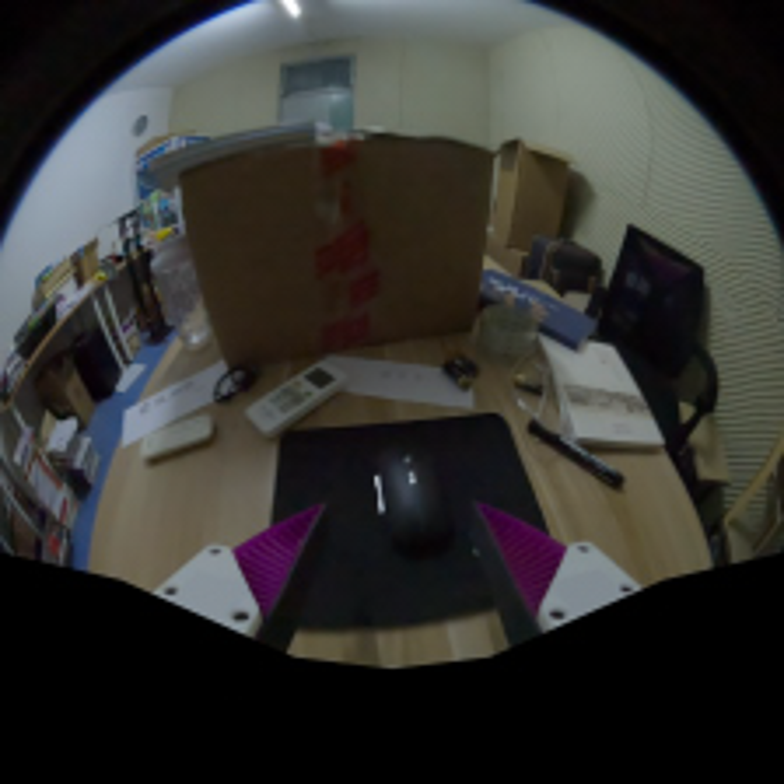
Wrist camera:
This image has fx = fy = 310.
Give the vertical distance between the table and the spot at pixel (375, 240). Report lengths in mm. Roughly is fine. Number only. 169
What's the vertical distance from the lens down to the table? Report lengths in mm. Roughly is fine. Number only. 265
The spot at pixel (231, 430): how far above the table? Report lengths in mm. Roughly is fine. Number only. 0
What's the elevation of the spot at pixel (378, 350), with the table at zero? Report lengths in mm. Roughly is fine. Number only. 0
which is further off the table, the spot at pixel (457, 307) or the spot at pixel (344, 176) spot at pixel (344, 176)
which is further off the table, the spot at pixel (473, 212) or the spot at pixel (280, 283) spot at pixel (473, 212)
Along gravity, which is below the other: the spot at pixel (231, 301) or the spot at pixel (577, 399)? spot at pixel (577, 399)
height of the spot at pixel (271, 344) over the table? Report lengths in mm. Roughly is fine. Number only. 37
